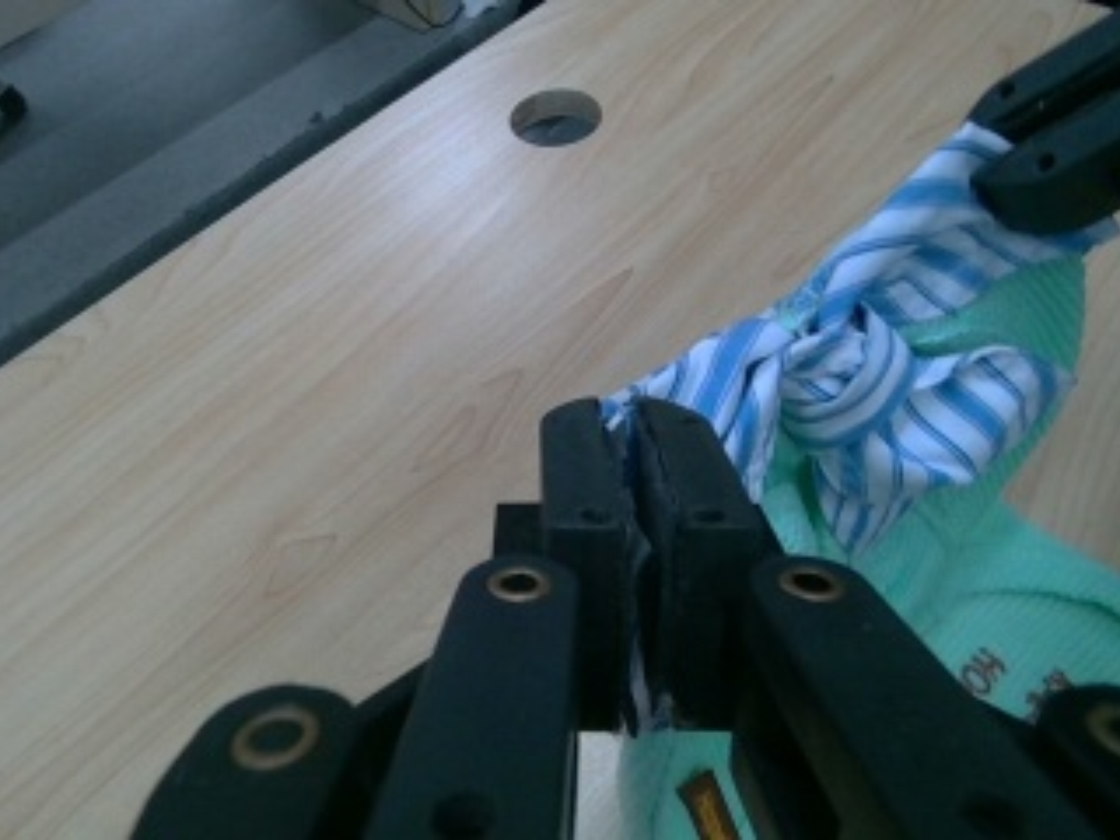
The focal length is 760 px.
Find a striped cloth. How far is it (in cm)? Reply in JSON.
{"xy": [901, 418], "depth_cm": 13.5}
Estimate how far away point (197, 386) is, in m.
0.33
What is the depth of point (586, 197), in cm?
36.7
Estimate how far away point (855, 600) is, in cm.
6.7
